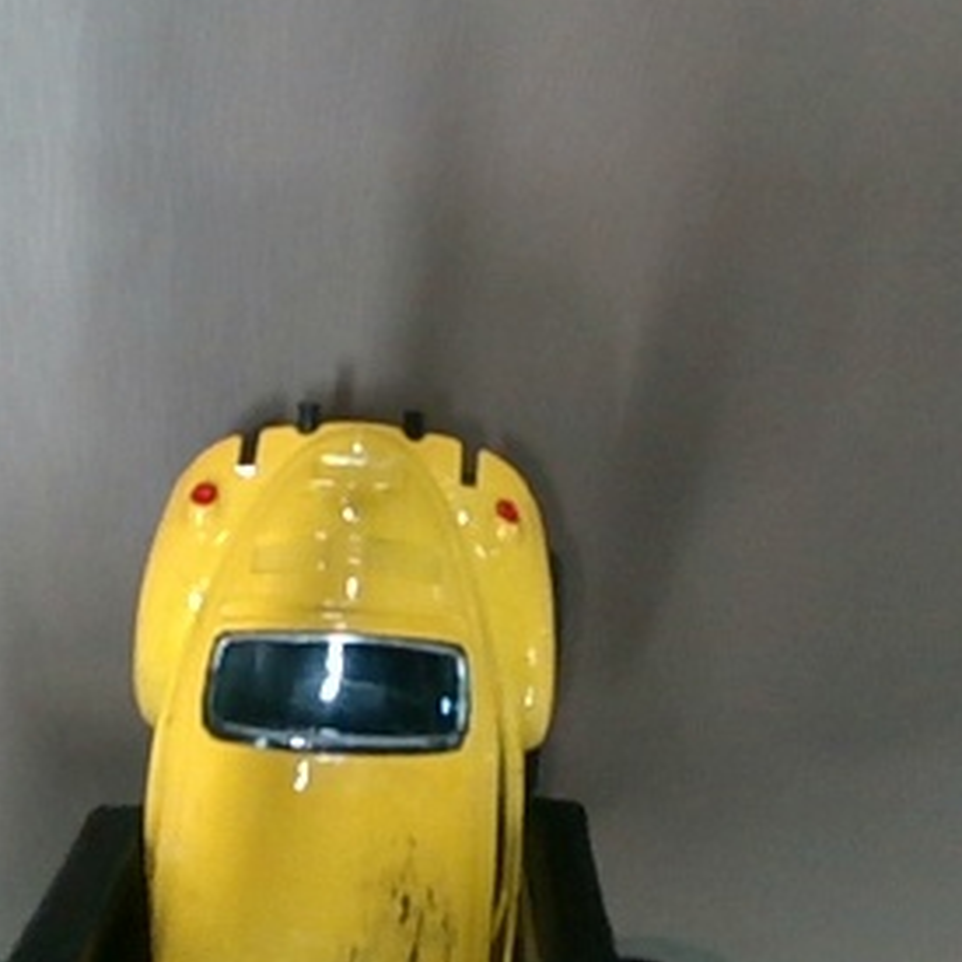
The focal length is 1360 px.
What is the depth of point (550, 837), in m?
0.148
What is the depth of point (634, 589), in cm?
17.2
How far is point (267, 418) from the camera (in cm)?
16.5
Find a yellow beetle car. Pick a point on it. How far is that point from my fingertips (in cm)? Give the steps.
Where the fingertips would meet: at (331, 877), depth ≈ 16.4 cm
Yellow beetle car: at (348, 592), depth ≈ 14.2 cm
Forward = object depth − fingertip depth = 14.2 − 16.4 = -2.2 cm
Right of the fingertips ≈ 0.3 cm
Down from the fingertips ≈ -3.8 cm
Total distance = √(forward² + right² + down²) = √((-2.2)² + 0.3² + (-3.8)²) = 4.4 cm
